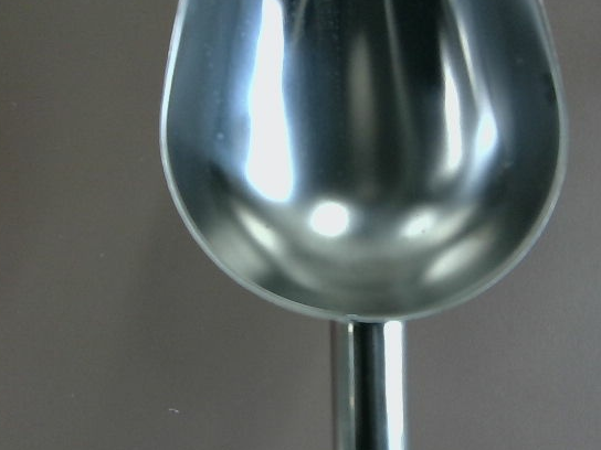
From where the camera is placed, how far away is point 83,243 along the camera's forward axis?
0.998 feet

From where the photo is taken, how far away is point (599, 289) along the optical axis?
288mm

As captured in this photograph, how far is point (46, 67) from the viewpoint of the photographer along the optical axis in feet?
1.016

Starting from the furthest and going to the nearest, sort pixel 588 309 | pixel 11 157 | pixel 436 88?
pixel 11 157 → pixel 588 309 → pixel 436 88

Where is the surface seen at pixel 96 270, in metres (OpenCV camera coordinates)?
(-0.118, 0.027, 0.303)

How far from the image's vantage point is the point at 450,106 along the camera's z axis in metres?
0.155

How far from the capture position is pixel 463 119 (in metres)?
0.155

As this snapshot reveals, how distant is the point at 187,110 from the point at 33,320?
218 mm

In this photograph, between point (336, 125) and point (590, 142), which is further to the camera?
point (590, 142)

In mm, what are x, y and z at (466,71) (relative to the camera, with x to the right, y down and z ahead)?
(52, -48, 156)

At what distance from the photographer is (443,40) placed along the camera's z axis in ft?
0.511

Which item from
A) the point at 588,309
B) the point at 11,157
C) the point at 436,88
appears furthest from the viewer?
the point at 11,157

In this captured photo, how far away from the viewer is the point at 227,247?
5.73 inches

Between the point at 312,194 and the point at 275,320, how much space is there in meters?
0.152

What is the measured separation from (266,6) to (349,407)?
11.9 cm

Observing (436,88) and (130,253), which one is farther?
(130,253)

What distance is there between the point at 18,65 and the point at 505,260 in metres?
0.301

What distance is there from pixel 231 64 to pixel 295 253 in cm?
6.0

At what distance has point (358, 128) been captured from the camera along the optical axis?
15.7 centimetres

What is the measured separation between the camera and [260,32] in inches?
6.16

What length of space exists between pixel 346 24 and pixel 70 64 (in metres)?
0.219

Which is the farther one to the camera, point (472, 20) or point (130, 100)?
point (130, 100)

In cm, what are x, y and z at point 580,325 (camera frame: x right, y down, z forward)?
(16.1, 5.8, 28.8)
